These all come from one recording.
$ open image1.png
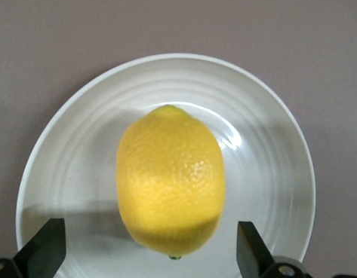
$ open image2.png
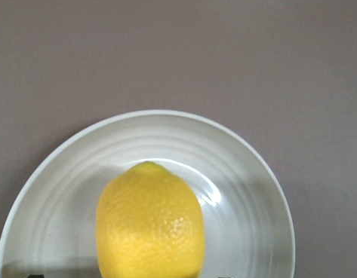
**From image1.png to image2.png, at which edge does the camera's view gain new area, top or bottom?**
Top

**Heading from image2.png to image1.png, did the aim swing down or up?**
Down

